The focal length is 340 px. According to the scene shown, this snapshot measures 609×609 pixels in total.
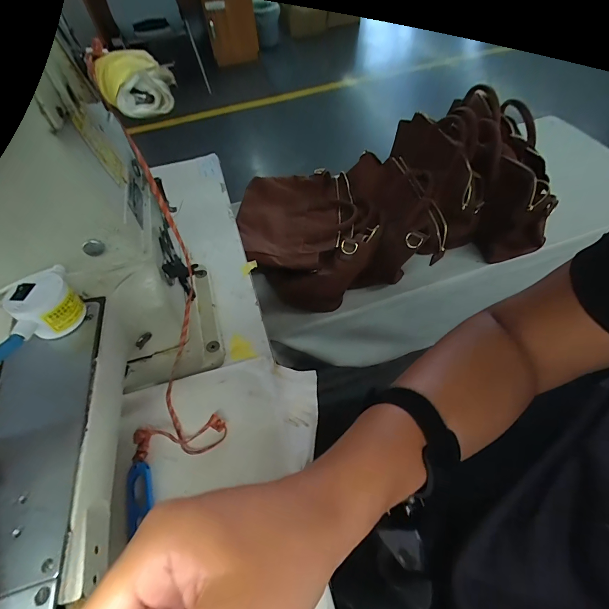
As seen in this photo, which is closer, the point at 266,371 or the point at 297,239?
the point at 266,371

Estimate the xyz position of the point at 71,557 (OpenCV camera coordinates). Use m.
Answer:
(-0.113, 0.123, 0.166)

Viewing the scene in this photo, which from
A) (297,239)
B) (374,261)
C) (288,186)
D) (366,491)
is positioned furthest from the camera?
(288,186)

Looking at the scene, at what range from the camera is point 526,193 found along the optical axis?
59.5 centimetres

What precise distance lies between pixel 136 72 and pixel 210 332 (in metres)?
0.276

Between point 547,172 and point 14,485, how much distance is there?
0.828 meters

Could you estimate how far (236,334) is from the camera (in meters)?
0.420

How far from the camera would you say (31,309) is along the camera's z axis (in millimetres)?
218

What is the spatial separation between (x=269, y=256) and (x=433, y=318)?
1.436 feet

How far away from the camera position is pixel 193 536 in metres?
0.144

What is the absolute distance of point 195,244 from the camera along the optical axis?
525mm

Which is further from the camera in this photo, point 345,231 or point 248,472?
point 345,231

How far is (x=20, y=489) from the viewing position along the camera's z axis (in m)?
0.179

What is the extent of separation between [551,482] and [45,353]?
483 mm

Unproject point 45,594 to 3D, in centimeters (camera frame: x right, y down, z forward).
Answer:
(-11.6, 13.0, 15.3)

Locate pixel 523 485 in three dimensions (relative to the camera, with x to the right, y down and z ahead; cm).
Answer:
(23.9, 19.7, 37.3)

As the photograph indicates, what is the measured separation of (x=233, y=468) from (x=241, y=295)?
0.220m

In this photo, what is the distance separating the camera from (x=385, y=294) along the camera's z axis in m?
0.710

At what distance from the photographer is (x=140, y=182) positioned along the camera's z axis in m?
0.339

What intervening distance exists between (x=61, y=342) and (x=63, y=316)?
0.022m

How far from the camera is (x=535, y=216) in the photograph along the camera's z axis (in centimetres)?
61.5

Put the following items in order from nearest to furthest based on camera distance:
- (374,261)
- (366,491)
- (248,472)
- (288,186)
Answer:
(366,491) < (248,472) < (374,261) < (288,186)
